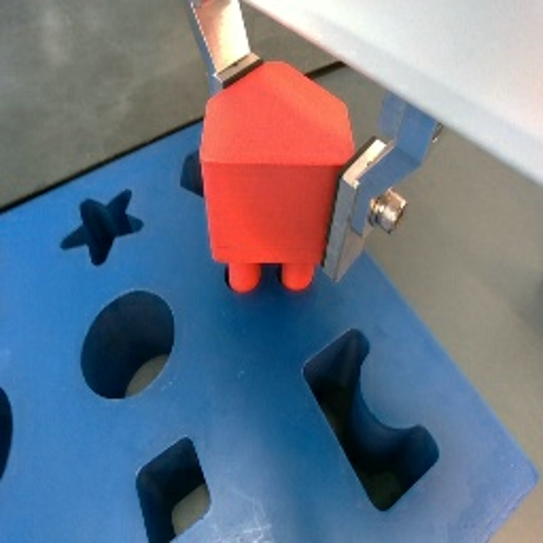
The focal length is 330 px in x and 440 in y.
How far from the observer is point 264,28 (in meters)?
0.336

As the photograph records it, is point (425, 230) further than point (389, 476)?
Yes

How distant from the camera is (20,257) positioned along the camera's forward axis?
0.182 metres

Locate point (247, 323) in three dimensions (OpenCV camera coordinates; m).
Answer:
(-0.008, 0.017, 0.154)

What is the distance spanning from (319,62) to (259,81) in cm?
26.2

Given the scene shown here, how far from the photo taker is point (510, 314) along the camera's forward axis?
0.207 meters

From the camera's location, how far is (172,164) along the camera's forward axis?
214 mm

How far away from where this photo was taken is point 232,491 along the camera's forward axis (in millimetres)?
121

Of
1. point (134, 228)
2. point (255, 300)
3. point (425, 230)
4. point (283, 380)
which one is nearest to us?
point (283, 380)

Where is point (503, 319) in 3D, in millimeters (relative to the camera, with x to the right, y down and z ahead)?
(149, 21, 206)

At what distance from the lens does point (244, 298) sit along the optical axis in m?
0.161

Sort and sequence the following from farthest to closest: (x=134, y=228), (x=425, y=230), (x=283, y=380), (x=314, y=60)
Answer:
1. (x=314, y=60)
2. (x=425, y=230)
3. (x=134, y=228)
4. (x=283, y=380)

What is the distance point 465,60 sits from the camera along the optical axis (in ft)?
0.201

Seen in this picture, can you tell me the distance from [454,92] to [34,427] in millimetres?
167

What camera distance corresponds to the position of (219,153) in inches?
4.60

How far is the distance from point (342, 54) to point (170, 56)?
276mm

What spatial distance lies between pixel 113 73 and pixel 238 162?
240mm

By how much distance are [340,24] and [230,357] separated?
10.5 centimetres

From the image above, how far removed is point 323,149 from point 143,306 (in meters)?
0.111

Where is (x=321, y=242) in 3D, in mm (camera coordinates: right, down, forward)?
(23, -10, 137)

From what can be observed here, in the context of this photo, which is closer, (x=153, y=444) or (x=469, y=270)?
(x=153, y=444)

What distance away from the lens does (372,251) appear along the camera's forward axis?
0.237m

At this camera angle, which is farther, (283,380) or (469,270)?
(469,270)
